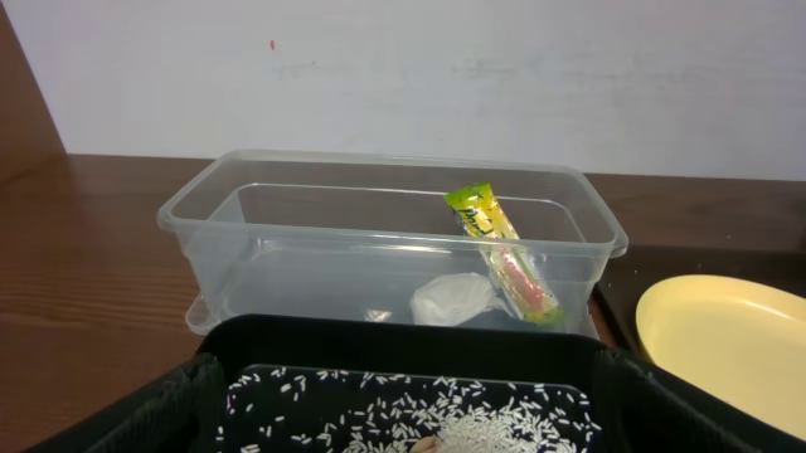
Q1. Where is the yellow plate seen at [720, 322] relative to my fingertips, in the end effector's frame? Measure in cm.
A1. 26.1 centimeters to the right, 14.6 centimeters down and 19.6 centimeters forward.

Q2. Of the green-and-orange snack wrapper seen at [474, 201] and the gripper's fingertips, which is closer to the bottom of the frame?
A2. The gripper's fingertips.

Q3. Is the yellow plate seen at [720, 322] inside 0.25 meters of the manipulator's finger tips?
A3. No.

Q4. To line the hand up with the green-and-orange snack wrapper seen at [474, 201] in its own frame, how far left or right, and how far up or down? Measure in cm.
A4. 5.7 centimeters to the right and 5.9 centimeters down.

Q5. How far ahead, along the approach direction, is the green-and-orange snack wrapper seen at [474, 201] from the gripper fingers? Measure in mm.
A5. 245 millimeters.

